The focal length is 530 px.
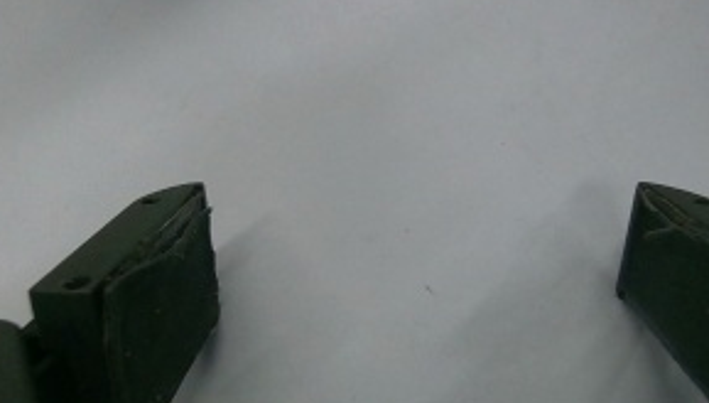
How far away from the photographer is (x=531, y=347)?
9.8 cm

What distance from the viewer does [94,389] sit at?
0.209 feet

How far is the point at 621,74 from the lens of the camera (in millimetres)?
126

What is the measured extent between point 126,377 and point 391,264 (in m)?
0.055

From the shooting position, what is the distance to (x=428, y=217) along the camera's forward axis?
11.1cm

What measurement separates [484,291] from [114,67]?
0.338 feet

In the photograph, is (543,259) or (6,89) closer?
(543,259)

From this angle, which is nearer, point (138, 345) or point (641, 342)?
point (138, 345)

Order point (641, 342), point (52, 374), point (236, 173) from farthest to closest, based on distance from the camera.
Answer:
1. point (236, 173)
2. point (641, 342)
3. point (52, 374)

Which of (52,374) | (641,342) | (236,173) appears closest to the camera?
(52,374)

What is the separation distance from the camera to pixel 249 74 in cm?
13.1

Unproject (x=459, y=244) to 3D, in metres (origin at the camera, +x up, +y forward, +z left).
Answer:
(-0.009, 0.108, -0.022)

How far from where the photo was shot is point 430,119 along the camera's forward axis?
0.402 feet

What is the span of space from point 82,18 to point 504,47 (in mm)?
108

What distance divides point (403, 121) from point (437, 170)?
0.015 metres

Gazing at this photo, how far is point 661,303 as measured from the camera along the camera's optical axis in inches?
3.05

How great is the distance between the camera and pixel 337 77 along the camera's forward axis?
130mm

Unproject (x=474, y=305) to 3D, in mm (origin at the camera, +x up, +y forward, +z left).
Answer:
(-20, 102, -24)

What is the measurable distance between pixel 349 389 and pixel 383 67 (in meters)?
0.075

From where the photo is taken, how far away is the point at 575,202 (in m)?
0.111

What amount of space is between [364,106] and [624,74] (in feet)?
0.208

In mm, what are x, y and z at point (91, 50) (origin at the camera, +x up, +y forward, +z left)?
(38, 138, 65)

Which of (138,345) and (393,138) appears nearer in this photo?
(138,345)
